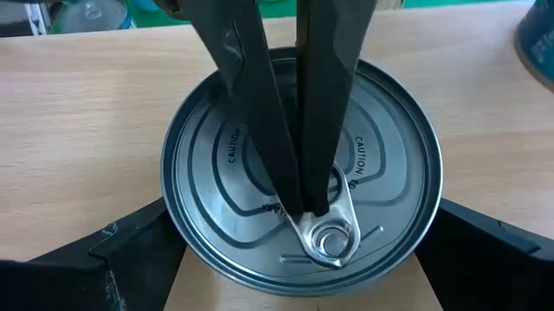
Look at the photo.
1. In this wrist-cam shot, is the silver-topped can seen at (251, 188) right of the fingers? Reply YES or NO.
NO
